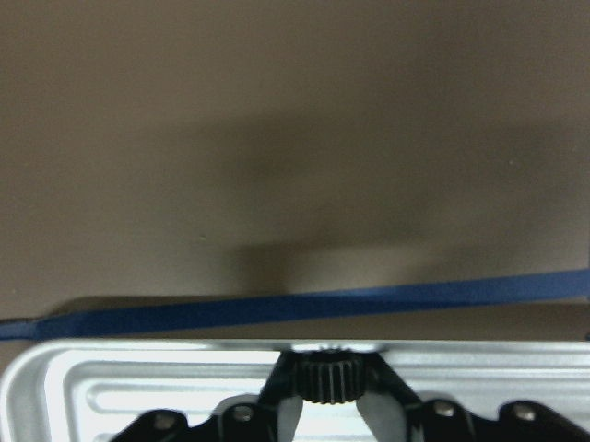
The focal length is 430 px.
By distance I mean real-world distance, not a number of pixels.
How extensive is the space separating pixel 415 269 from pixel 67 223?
0.407 ft

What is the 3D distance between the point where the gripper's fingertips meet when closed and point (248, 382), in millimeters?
30

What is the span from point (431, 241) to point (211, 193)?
7.9 centimetres

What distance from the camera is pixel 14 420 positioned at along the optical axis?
15.1 cm

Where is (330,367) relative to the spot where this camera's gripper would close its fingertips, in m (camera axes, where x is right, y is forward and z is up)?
(-0.001, -0.022, 0.010)

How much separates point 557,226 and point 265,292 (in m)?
0.105

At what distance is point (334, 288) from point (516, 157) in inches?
3.02

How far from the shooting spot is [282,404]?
113 mm

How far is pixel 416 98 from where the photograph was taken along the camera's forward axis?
0.463ft

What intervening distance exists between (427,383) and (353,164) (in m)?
0.081

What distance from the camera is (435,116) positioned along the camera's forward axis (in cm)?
14.2

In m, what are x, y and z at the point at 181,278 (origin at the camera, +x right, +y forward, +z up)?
(-0.042, 0.154, -0.021)

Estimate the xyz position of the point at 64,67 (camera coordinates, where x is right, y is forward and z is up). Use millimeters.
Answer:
(-77, 141, 51)

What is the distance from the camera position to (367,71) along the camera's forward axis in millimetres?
140

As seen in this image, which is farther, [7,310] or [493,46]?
[7,310]

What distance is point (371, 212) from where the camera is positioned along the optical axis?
0.149 m

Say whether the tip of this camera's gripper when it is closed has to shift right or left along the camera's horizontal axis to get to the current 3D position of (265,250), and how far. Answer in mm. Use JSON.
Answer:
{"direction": "left", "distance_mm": 23}

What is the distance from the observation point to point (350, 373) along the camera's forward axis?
0.138 metres

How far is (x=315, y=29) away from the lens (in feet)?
0.451

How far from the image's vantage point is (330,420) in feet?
0.507

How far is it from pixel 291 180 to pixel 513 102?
7.7cm

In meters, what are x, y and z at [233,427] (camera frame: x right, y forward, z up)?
(-0.015, 0.104, -0.050)
